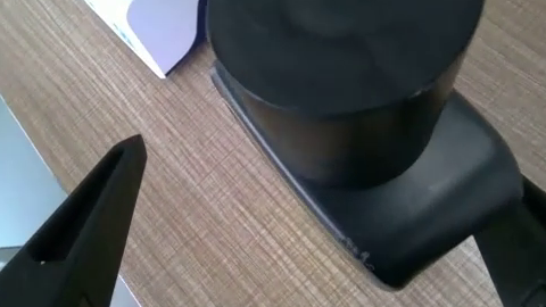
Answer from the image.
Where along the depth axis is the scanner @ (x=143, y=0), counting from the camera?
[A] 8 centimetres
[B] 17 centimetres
B
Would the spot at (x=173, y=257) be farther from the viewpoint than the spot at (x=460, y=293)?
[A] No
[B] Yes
B
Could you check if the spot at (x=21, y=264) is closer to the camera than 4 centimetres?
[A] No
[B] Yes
A
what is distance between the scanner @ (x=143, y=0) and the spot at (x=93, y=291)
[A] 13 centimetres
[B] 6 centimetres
A
